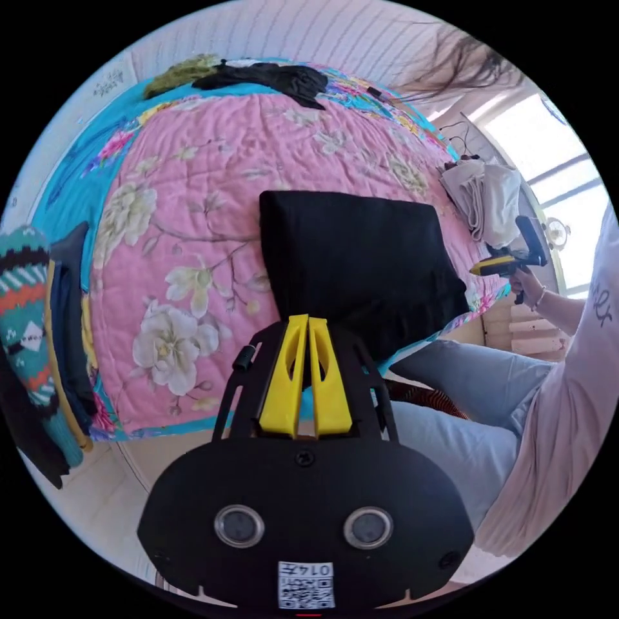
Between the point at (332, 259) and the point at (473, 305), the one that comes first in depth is the point at (332, 259).
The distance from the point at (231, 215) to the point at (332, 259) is 19.3 cm.
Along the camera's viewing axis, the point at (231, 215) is 26.3 cm out.
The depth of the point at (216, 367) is 24.1 cm.
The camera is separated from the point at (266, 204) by 27.1 cm.
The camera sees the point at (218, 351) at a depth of 24.2 cm.
